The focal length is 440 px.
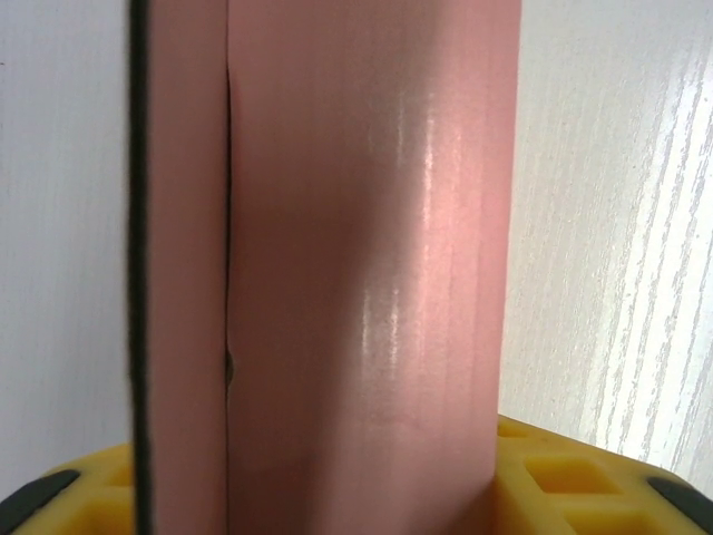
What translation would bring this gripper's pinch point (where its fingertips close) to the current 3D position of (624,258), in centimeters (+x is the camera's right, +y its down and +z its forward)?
(8.9, -3.8, 5.2)

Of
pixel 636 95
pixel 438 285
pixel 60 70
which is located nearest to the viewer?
pixel 438 285

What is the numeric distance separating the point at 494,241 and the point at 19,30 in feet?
0.731

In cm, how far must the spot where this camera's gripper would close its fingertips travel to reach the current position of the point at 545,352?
9.0

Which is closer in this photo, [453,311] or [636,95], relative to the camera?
[453,311]

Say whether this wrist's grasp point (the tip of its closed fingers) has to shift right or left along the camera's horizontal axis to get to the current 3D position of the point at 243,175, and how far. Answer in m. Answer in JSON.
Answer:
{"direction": "left", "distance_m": 0.018}

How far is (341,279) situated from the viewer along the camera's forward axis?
0.200 feet

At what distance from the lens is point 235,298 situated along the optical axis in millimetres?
66

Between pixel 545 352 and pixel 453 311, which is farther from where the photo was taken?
pixel 545 352

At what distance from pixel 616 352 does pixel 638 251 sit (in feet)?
0.115

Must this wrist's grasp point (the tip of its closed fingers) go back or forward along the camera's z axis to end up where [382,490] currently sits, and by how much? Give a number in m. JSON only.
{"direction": "back", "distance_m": 0.029}

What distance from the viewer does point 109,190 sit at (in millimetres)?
183

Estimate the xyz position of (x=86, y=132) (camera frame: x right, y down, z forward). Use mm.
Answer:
(-112, -57, 182)

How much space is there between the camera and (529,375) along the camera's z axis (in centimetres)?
15.5

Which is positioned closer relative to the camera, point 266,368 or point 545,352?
point 266,368

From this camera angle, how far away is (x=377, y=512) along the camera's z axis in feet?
0.209

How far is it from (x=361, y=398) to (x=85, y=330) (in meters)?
0.177

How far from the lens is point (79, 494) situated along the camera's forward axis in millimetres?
60

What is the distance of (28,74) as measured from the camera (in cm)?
18.5

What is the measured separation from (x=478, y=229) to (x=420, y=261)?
11 mm

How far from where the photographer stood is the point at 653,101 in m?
0.139

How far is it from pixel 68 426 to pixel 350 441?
19.5 cm

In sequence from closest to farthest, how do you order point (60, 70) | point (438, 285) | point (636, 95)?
point (438, 285)
point (636, 95)
point (60, 70)

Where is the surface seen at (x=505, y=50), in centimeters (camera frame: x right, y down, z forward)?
(2.2, -3.1, 6.2)

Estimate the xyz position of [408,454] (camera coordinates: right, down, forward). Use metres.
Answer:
(0.008, 0.027, 0.064)

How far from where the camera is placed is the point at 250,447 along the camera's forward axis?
0.221ft

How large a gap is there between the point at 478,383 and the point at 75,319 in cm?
19.1
